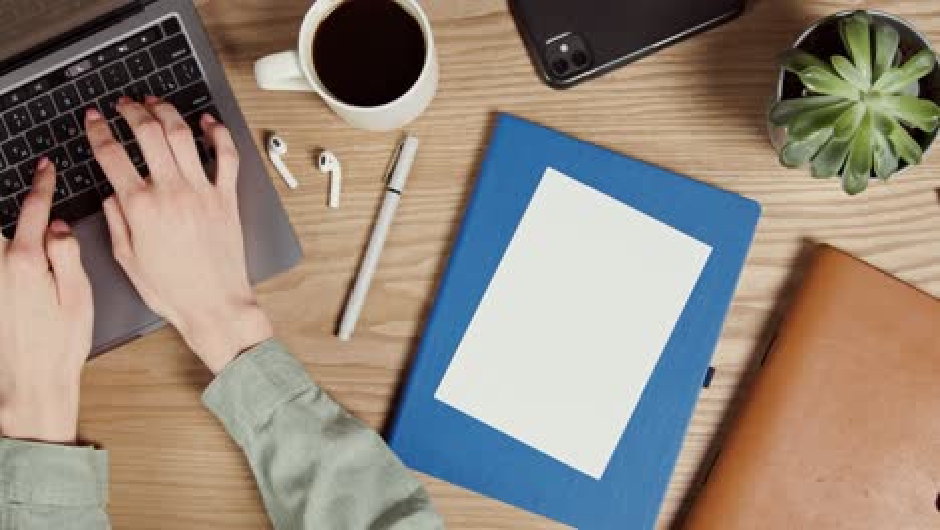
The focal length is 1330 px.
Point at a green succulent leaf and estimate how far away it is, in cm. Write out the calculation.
Pixel: (858, 159)
Edge pixels: (850, 193), (866, 115)
Apparent span = √((866 - 850)² + (193 - 115)²) = 80 px
Real span ≈ 4.4 cm
Distance = focal length × real span / apparent span = 1330 × 4.4 / 80 = 73.2 cm
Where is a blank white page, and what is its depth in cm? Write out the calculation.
Pixel: (575, 322)
Edge pixels: (519, 438), (627, 177)
Apparent span = √((627 - 519)² + (438 - 177)²) = 282 px
Real span ≈ 17.5 cm
Distance = focal length × real span / apparent span = 1330 × 17.5 / 282 = 82.5 cm
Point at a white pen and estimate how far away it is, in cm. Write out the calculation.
Pixel: (378, 233)
Edge pixels: (342, 340), (410, 135)
Apparent span = √((410 - 342)² + (340 - 135)²) = 216 px
Real span ≈ 13.4 cm
Distance = focal length × real span / apparent span = 1330 × 13.4 / 216 = 82.5 cm
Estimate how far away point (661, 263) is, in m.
0.819
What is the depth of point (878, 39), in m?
0.722
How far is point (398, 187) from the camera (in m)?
0.827
